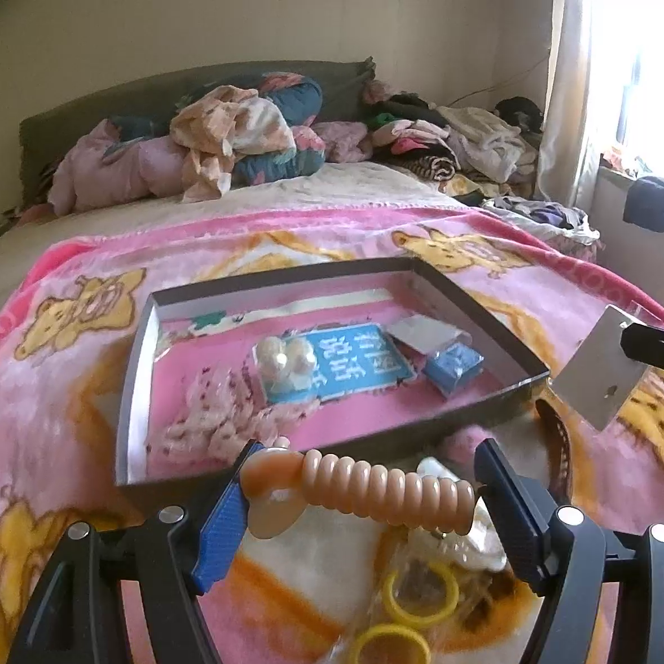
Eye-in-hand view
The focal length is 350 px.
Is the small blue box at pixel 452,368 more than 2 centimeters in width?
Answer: yes
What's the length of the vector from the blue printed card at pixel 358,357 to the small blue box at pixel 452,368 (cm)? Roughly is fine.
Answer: 8 centimeters
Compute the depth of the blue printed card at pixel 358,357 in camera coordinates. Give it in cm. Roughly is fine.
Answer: 29 centimeters
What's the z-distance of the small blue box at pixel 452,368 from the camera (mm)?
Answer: 256 millimeters
